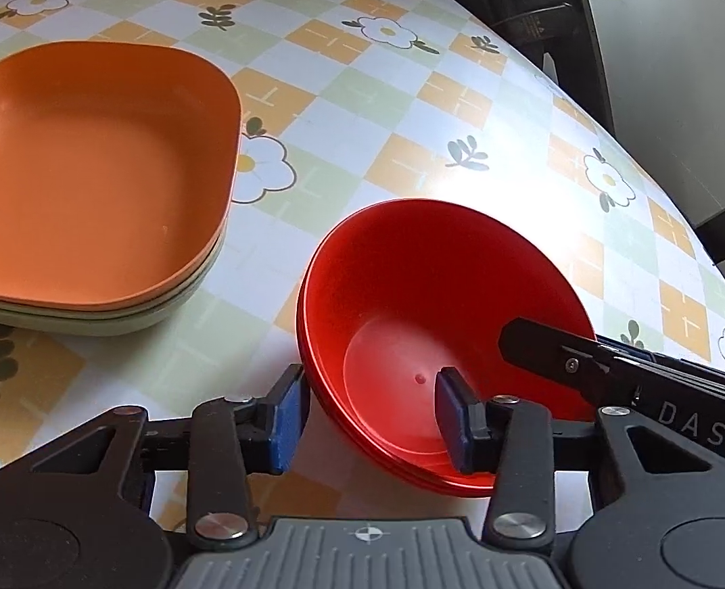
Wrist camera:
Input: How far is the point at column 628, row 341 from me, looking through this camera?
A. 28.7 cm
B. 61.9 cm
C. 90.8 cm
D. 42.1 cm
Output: A. 28.7 cm
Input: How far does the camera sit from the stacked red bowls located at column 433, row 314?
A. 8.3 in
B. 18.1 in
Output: A. 8.3 in
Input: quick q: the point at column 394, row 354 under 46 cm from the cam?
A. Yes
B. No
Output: A. Yes
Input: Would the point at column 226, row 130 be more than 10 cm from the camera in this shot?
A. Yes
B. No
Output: A. Yes
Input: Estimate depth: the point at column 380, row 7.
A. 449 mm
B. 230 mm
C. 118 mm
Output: A. 449 mm
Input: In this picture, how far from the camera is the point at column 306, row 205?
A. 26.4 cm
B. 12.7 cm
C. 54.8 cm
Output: A. 26.4 cm
